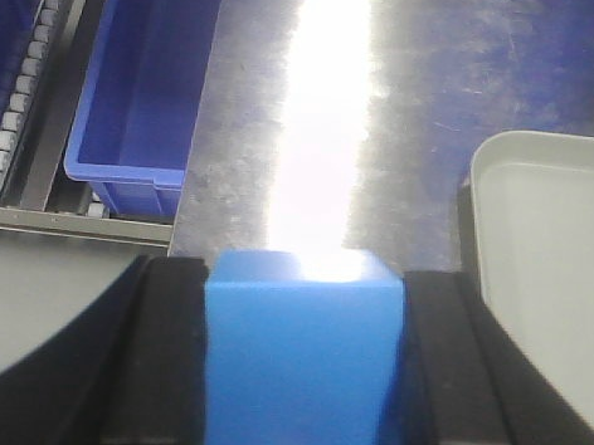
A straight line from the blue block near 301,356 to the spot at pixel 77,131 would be 68.7 centimeters long.
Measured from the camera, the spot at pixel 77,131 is 72.9 centimeters away.
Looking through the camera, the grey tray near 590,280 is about 29.5 centimeters away.
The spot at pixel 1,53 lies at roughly 90.5 centimeters from the camera.
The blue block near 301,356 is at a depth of 10.6 centimeters.
